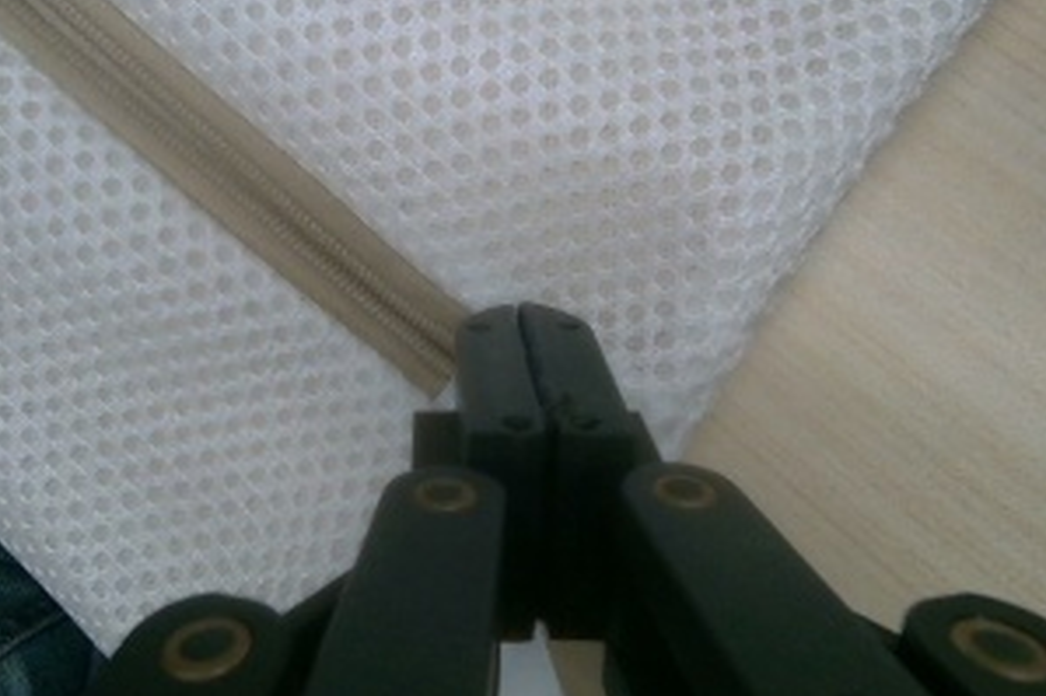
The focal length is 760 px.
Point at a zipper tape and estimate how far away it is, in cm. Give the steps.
Position in the image: (215, 148)
Edges: (143, 154), (203, 86)
Size in the image = sqrt((203 - 143)^2 + (154 - 86)^2) = 91 px
True size ≈ 1.2 cm
Depth = focal length * true size / size in the image = 760 * 1.2 / 91 = 10.0 cm
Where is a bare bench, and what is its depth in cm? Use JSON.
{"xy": [998, 358], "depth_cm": 10.1}
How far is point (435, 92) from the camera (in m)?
0.098
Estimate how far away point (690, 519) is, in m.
0.062
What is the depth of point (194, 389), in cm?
9.9
